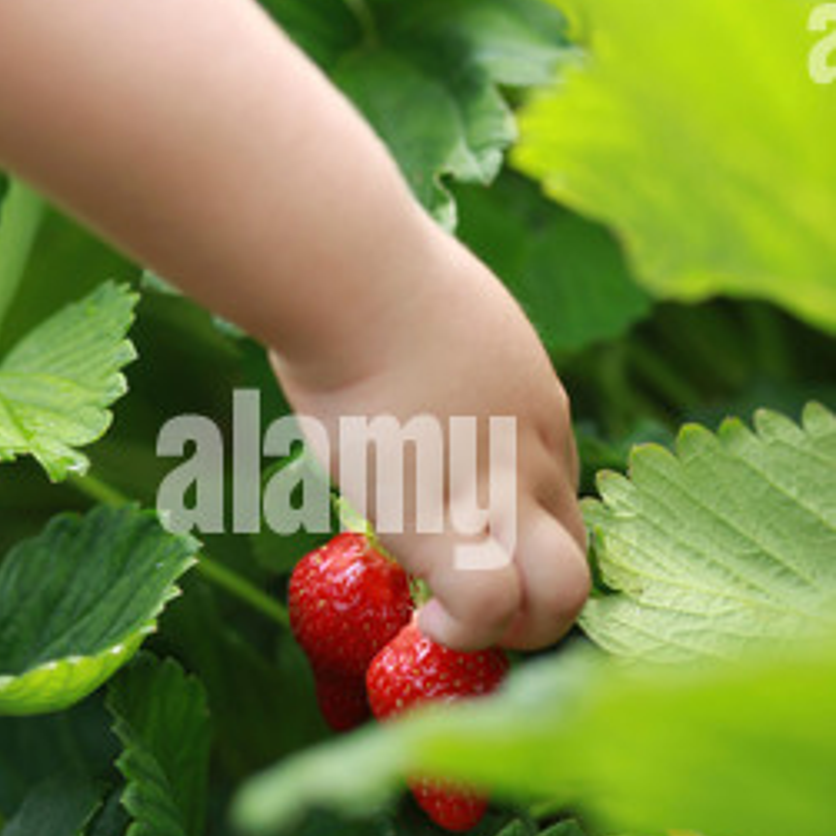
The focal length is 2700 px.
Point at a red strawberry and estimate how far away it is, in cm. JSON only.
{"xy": [434, 684], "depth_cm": 44.7}
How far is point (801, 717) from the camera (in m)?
0.303
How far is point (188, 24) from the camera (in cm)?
39.3
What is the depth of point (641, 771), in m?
0.301
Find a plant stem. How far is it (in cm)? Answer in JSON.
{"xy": [204, 561], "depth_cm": 54.3}
